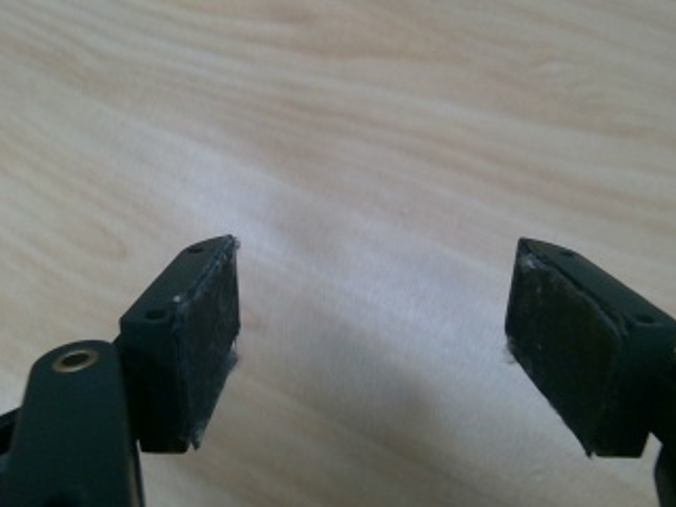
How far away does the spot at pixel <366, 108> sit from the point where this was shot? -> It's 0.176 meters away.
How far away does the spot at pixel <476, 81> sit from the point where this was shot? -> It's 0.188 meters away.
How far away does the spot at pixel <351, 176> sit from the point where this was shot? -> It's 0.162 meters away.
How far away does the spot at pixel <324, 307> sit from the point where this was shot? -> It's 0.140 meters away.
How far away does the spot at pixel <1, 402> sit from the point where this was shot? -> It's 0.121 meters away.
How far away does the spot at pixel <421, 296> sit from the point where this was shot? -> It's 0.145 meters away.
